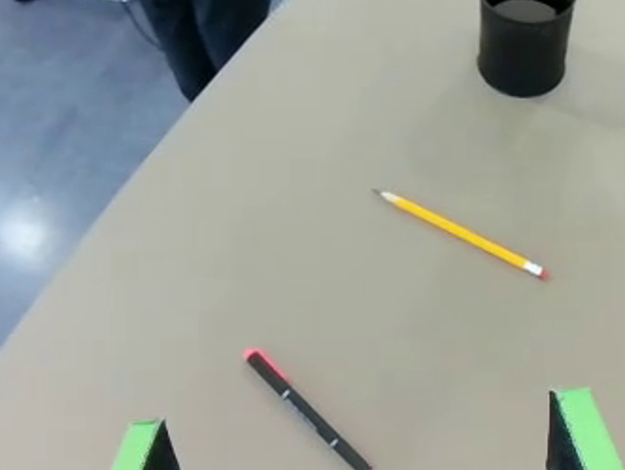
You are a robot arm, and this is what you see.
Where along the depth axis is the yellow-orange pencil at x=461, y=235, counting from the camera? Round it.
Around 54 centimetres.
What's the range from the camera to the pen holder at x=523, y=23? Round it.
Roughly 51 centimetres from the viewpoint.
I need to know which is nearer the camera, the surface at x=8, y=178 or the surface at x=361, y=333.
The surface at x=361, y=333, I think.
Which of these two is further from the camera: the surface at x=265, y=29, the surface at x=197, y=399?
the surface at x=265, y=29
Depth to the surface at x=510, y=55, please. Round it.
55 centimetres from the camera.
